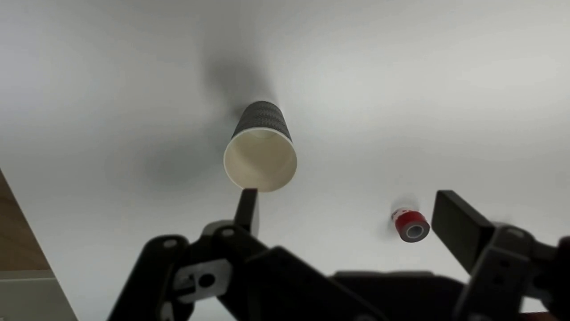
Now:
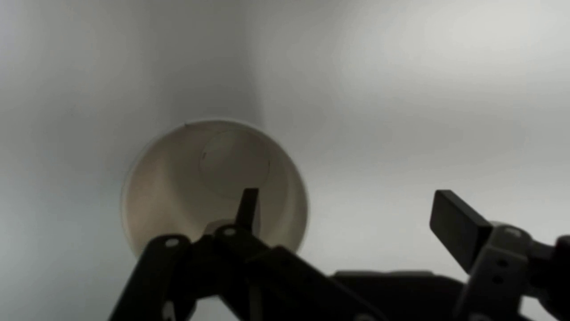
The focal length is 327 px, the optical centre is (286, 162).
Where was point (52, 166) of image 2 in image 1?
[166, 129]
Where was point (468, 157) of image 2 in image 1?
[403, 97]
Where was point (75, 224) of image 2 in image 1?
[183, 157]
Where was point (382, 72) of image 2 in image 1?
[344, 54]
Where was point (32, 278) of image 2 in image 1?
[168, 184]
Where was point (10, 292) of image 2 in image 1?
[158, 191]
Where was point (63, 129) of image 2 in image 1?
[168, 110]
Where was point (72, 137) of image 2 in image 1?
[174, 114]
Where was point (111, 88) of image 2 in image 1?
[189, 85]
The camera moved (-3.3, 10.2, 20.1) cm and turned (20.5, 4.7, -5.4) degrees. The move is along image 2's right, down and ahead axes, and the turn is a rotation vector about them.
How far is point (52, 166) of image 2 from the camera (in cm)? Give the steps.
In image 1: (166, 129)
Lens distortion: small
With the camera's turn undone = (166, 129) rotated by (-20.5, -4.7, 5.4) degrees = (129, 235)
Disparity in x = 129 − 52 = 77 px
Pixels from centre = 129 − 286 = -157 px
Depth = (focal length × move right − pixels from centre × move ahead) / disparity = (327 × (-3.3) − (-157) × 20.1) / 77 = (-1079.1 − (-3155.7)) / 77 = 2076.6 / 77 = 27.0 cm
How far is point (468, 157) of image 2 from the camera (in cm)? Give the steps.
In image 1: (403, 97)
Lens distortion: small
With the camera's turn undone = (403, 97) rotated by (-20.5, -4.7, 5.4) degrees = (373, 225)
Disparity in x = 373 − 468 = -95 px
Pixels from centre = 373 − 286 = 87 px
Depth = (focal length × move right − pixels from centre × move ahead) / disparity = (327 × (-3.3) − 87 × 20.1) / (-95) = (-1079.1 − 1748.7) / (-95) = -2827.8 / (-95) = 29.8 cm
